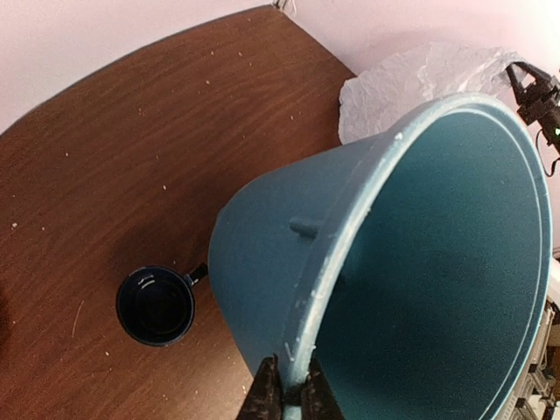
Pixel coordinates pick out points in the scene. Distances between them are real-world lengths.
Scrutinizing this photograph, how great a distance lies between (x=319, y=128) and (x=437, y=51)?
263mm

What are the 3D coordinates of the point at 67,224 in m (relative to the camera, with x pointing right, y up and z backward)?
(-0.316, -0.008, -0.343)

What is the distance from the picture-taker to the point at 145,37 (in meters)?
0.46

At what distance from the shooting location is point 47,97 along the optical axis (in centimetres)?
37.6

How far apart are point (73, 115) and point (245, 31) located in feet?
1.35

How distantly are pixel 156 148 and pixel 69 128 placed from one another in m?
0.17

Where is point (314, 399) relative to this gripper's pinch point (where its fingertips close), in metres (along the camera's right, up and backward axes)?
(0.006, 0.006, 0.027)

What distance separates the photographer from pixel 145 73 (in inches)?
18.02

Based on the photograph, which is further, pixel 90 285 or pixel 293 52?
pixel 293 52

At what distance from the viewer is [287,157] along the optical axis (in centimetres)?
49.9

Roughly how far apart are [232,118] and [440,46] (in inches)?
14.82

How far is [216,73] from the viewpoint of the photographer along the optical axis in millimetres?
509

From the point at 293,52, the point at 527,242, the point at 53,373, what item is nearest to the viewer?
the point at 527,242

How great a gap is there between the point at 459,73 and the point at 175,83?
1.564ft

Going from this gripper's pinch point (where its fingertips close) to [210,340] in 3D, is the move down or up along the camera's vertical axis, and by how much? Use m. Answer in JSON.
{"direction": "down", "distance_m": 0.112}

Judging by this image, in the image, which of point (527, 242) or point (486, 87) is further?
point (486, 87)

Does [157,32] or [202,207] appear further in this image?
[157,32]

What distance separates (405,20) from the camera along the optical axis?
1.711 feet

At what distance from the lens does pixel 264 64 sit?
0.56m

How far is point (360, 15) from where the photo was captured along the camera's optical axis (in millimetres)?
583

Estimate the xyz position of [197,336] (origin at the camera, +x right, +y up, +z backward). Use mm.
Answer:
(-121, -158, -364)

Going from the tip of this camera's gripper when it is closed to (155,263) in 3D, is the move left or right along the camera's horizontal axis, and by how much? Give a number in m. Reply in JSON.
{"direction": "left", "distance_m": 0.183}

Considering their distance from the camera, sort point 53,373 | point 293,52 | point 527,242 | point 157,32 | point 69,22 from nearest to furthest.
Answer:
point 527,242, point 53,373, point 69,22, point 157,32, point 293,52

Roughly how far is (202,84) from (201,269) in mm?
349

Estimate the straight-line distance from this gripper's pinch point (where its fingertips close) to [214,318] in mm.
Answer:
315

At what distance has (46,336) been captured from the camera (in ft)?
0.94

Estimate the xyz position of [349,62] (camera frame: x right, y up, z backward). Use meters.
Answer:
(0.166, 0.416, -0.699)
